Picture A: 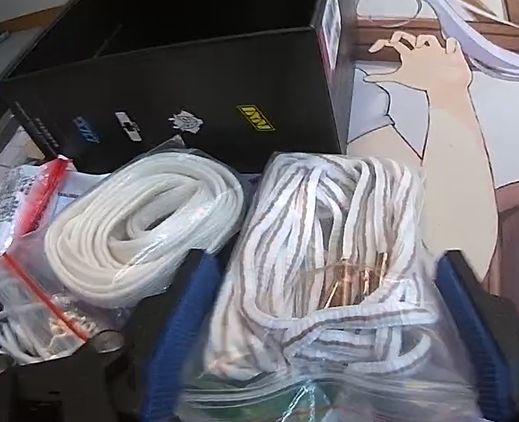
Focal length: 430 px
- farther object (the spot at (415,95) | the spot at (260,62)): the spot at (415,95)
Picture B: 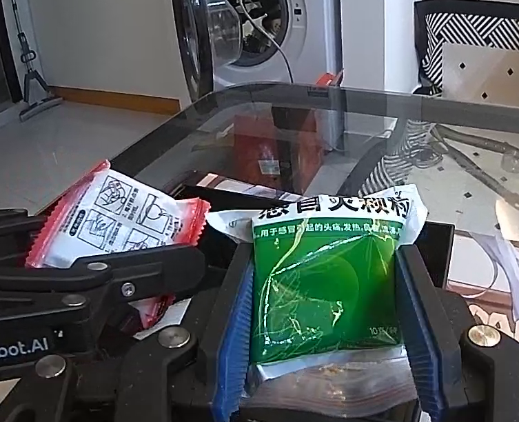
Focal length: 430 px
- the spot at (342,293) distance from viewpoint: 108 mm
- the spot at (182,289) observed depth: 163 mm
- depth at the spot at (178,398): 69 mm
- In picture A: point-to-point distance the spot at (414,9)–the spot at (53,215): 252 mm
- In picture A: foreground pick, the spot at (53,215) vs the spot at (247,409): the spot at (247,409)
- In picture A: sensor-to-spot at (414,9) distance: 244 mm
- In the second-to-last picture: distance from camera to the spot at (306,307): 100 mm
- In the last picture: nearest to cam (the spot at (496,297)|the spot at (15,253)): the spot at (15,253)
